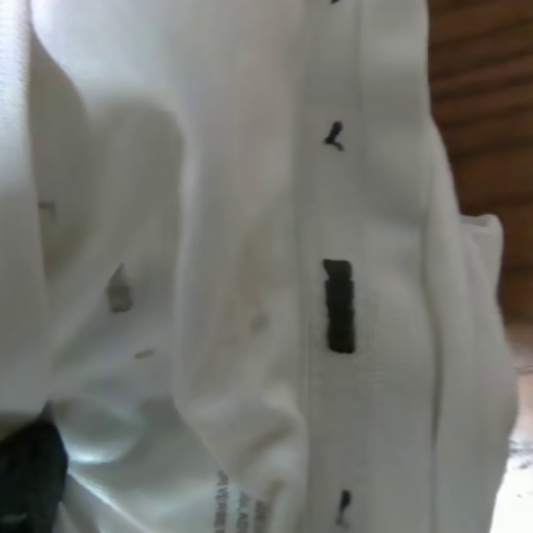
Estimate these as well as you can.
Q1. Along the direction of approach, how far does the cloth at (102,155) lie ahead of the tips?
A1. 0.6 in

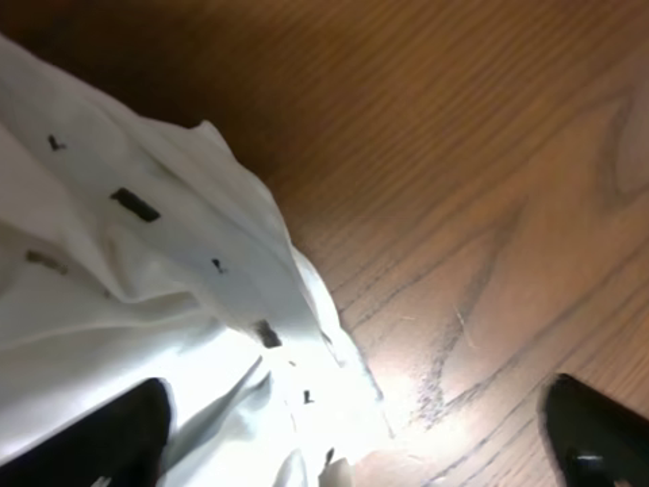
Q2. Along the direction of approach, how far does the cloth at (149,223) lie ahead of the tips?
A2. 2.6 in

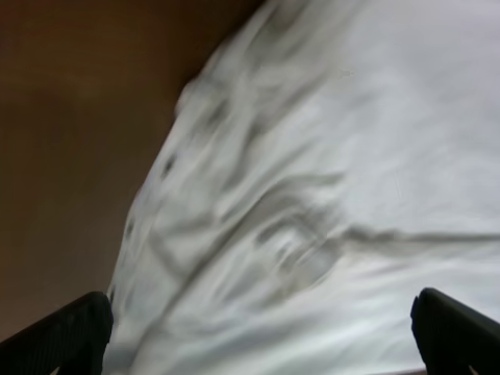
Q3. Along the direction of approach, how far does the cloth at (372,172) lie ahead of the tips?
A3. 8.0 in

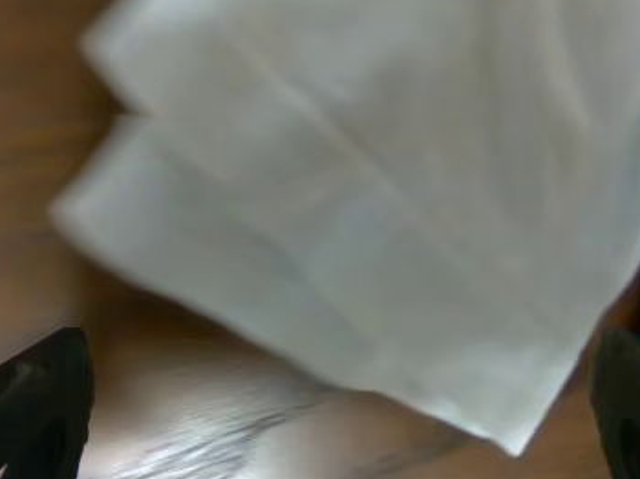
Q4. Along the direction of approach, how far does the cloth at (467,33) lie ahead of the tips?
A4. 1.6 in

